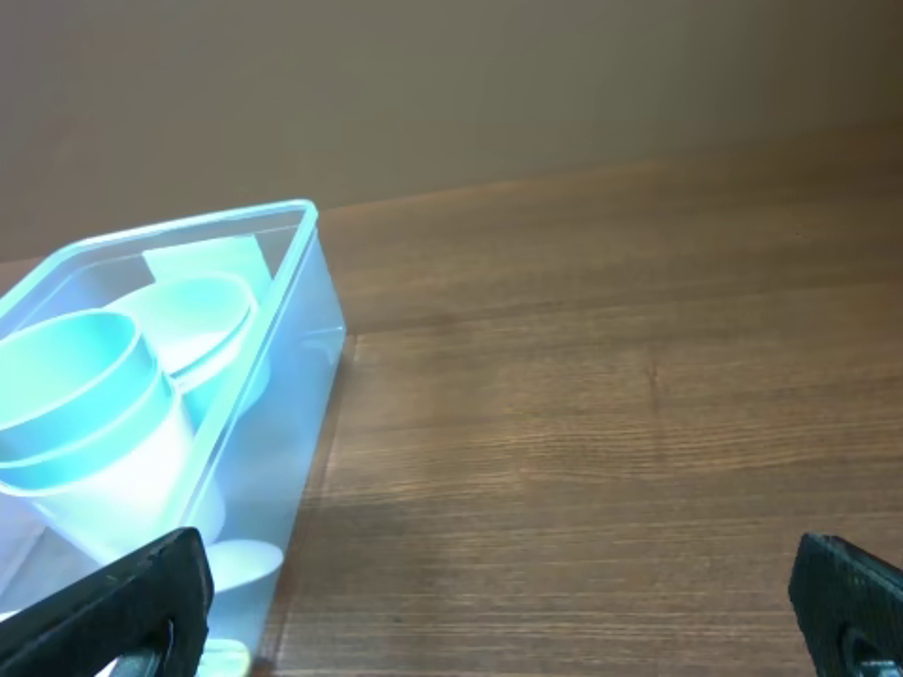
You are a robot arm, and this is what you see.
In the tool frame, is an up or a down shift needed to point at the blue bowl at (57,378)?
Down.
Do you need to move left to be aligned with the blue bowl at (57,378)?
yes
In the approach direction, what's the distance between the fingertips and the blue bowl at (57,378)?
Approx. 6.6 inches.
